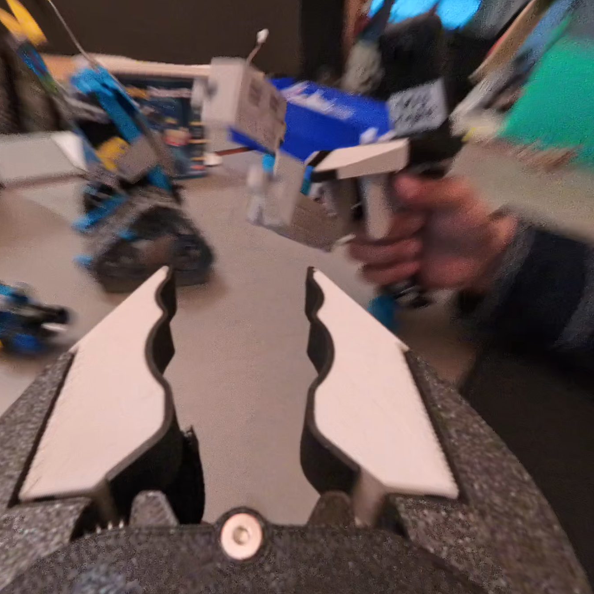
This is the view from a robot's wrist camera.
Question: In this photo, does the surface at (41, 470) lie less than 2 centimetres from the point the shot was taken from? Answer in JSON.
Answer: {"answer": false}

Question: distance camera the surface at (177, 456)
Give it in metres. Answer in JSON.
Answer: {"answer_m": 0.074}

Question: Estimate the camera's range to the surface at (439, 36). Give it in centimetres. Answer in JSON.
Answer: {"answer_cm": 27.0}

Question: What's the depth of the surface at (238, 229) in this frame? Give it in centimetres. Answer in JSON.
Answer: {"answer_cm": 43.8}

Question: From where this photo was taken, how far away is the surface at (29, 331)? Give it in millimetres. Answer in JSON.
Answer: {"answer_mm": 206}

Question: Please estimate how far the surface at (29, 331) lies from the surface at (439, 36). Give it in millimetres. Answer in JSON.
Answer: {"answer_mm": 342}

